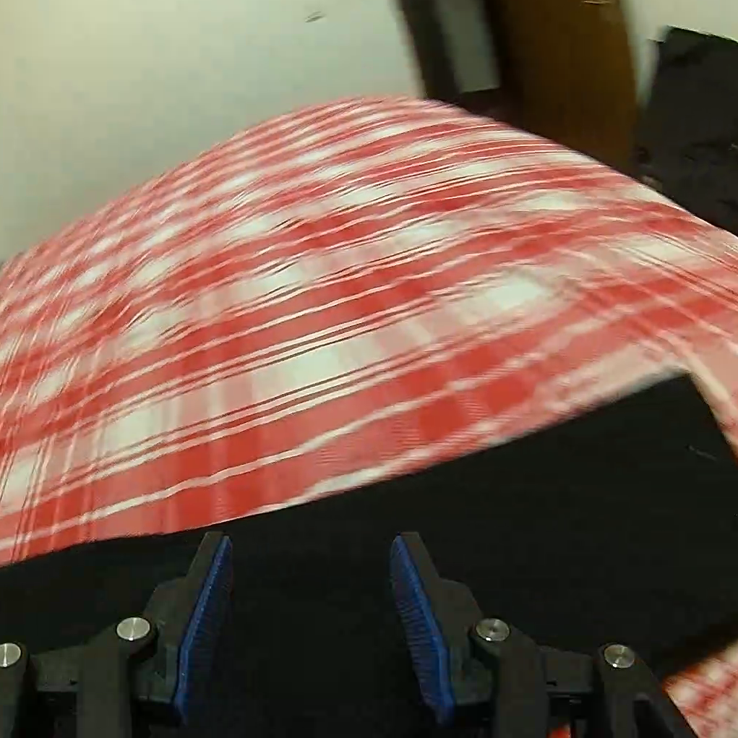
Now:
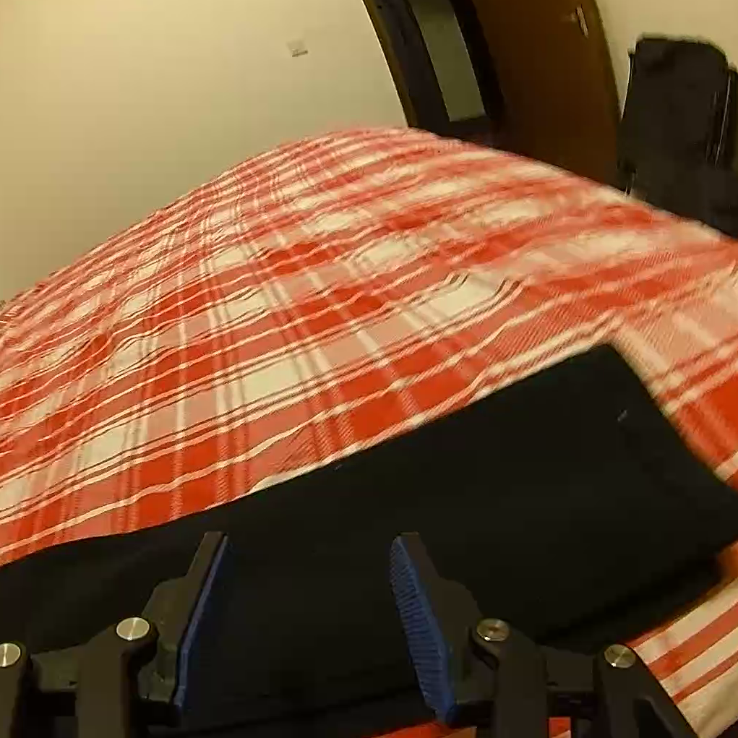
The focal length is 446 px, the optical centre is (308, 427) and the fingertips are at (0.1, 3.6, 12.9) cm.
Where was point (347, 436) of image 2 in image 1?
[411, 438]
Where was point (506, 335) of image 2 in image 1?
[568, 343]
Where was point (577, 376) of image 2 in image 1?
[674, 410]
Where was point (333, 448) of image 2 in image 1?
[396, 450]
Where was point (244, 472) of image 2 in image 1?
[295, 470]
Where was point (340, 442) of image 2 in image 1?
[403, 444]
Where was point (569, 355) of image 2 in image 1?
[644, 378]
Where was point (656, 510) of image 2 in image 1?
[726, 547]
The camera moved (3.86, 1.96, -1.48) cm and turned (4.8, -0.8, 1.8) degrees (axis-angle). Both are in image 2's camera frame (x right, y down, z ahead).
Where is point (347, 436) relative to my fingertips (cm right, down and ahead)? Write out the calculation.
Match in image 1: (411, 438)
Lens distortion: small
Without the rotation = (411, 438) rotated by (-4.8, 0.8, -1.8) degrees = (419, 472)
Parallax in x = 419 - 347 = 72 px
Pixels from centre = 419 - 308 = 111 px
Depth = (focal length * move right - pixels from centre * move ahead) / parallax = (446 * 3.86 - 111 * (-1.48)) / 72 = (1721.56 - (-164.28)) / 72 = 1885.84 / 72 = 26.2 cm
Right of the camera = (x - centre x) * depth / focal length = (347 - 308) * 26.2 / 446 = 2.3 cm
Down from the camera = (y - centre y) * depth / focal length = (436 - 427) * 26.2 / 446 = 0.5 cm
From the fingertips = (right, down, depth) - fingertips = (2.3, 0.5, 26.2) - (0.1, 3.6, 12.9) = (2.2, -3.1, 13.3) cm
Between the fingers? no
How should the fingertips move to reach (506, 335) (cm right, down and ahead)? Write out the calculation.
Match in image 1: (568, 343)
Lens distortion: too large to triangulate
Depth ~ 24.9 cm
Right of the camera ~ 12.1 cm
Down from the camera ~ -5.6 cm
From the fingertips = (right, down, depth) - fingertips = (12.1, -5.6, 24.9) - (0.1, 3.6, 12.9) = (12.0, -9.2, 12.0) cm
Between the fingers? no
